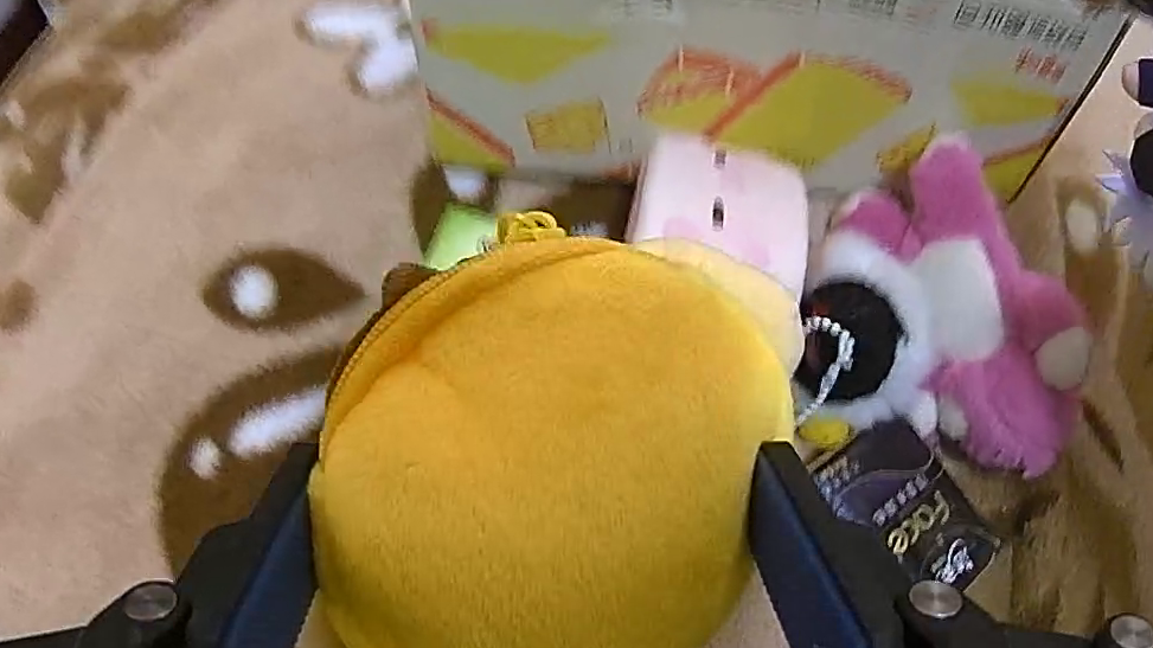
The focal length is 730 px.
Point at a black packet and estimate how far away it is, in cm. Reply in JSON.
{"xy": [903, 513], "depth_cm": 19.7}
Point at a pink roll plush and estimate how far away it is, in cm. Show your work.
Location: (717, 203)
Edge pixels: (639, 174), (809, 244)
Apparent span = sqrt((809 - 639)^2 + (244 - 174)^2) = 184 px
Physical span ≈ 5.5 cm
Distance = focal length * physical span / apparent span = 730 * 5.5 / 184 = 21.8 cm
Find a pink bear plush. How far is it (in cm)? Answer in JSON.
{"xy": [968, 312], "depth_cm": 19.7}
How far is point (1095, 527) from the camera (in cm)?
20.5
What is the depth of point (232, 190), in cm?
27.6
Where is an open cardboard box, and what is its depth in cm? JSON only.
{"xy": [742, 25], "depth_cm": 20.6}
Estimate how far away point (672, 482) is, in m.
0.10
